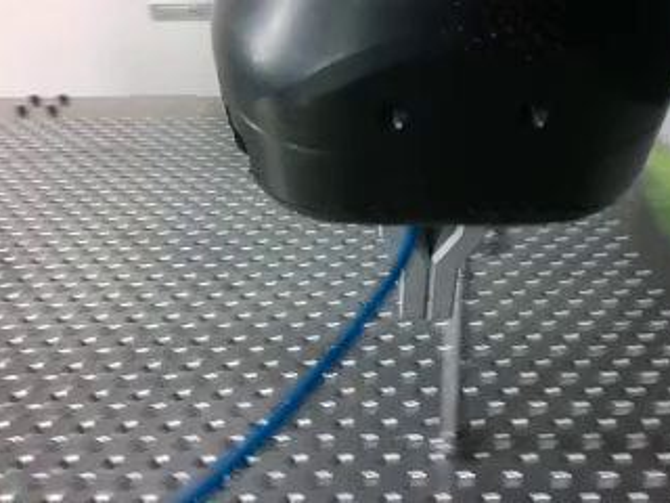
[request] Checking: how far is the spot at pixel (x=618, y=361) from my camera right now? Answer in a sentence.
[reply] In camera coordinates, the spot at pixel (x=618, y=361) has a depth of 318 mm.
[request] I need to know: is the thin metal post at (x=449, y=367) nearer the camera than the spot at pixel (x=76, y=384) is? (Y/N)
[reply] Y
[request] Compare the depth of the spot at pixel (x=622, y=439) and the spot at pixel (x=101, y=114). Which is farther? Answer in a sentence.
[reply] In this photo, of the spot at pixel (x=622, y=439) and the spot at pixel (x=101, y=114), the more distant one is the spot at pixel (x=101, y=114).
